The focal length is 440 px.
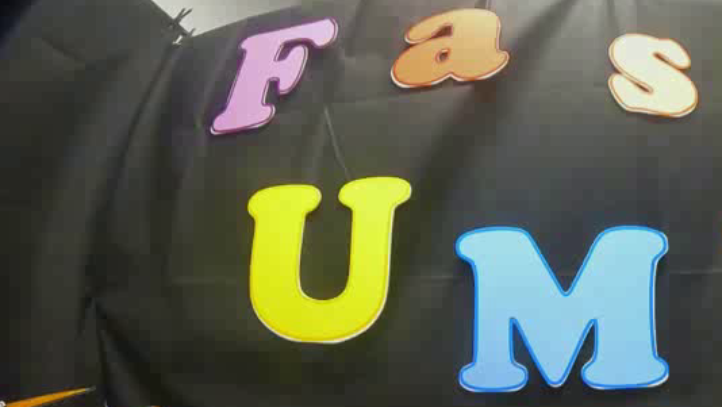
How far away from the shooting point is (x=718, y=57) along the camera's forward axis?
599 mm

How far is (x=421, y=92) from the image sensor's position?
2.601ft

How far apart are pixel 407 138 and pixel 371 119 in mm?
95

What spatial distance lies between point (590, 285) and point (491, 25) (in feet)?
2.01

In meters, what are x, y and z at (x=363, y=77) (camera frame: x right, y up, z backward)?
(-0.018, 0.286, -0.859)

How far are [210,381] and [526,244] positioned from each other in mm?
673

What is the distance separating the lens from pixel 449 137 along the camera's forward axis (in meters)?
0.74

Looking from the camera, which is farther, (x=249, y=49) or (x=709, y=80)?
(x=249, y=49)

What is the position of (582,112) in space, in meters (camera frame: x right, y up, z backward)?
(0.356, 0.191, -0.661)

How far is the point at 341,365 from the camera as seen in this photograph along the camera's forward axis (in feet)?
2.24

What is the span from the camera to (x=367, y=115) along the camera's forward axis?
0.82 meters

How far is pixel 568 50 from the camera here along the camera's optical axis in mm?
712

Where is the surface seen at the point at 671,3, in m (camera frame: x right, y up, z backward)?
(0.568, 0.547, -0.678)

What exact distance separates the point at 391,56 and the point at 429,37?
87 millimetres

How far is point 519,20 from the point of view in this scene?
77.2 centimetres

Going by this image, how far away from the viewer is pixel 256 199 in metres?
0.85

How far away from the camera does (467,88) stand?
75.9 centimetres

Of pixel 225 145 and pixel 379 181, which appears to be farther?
pixel 225 145

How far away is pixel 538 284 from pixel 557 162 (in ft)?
0.76

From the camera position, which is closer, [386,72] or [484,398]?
[484,398]

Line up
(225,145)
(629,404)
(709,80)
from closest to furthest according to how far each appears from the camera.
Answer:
(629,404) → (709,80) → (225,145)

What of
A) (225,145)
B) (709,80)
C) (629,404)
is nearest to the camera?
(629,404)

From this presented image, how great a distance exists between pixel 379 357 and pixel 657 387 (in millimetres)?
451
